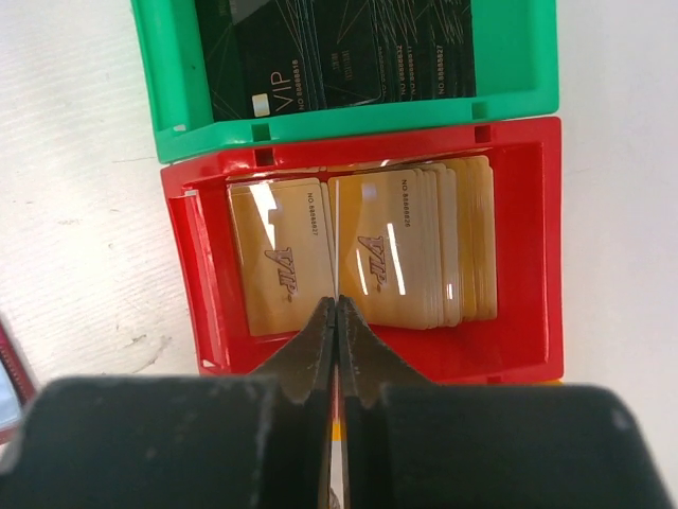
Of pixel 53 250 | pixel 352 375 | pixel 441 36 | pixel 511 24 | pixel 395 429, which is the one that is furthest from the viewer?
pixel 53 250

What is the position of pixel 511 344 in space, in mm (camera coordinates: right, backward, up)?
(87, -210, -43)

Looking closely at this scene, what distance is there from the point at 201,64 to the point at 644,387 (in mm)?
353

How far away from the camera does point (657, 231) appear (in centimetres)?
26.9

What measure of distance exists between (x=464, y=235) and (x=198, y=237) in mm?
137

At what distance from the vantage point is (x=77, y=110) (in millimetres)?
225

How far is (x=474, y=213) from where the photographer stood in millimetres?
219

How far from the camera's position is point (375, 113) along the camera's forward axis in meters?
0.16

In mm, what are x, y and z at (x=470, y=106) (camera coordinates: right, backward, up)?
(53, -166, 62)

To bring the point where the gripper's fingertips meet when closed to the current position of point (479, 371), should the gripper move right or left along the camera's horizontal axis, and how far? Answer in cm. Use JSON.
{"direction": "right", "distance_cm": 6.7}

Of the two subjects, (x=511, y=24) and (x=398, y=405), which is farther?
(x=511, y=24)

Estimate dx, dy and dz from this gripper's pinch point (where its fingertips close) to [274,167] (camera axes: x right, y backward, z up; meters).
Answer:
(-0.024, -0.013, 0.054)

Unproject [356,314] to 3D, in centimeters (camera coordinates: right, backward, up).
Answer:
(0.5, -12.6, -1.6)

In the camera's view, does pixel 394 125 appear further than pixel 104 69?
No

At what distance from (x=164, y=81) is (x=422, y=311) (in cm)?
17.4

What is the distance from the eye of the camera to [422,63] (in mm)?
215

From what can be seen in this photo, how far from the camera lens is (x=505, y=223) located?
8.34 inches

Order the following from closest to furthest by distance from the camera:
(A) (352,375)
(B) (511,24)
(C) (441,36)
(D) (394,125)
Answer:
(A) (352,375) < (D) (394,125) < (B) (511,24) < (C) (441,36)

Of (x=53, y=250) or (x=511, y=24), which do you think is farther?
(x=53, y=250)

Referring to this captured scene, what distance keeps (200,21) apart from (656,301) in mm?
332

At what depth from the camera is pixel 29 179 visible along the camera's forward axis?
0.750ft

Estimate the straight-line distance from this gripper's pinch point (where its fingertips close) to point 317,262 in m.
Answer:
0.10

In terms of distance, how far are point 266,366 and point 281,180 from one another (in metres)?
0.16

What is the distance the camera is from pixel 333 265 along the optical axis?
247 mm

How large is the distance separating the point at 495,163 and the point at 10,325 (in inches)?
11.41

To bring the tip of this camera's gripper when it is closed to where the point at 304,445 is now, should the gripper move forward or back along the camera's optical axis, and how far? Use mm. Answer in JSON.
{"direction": "back", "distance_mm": 100}

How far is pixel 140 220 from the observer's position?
23.8 cm
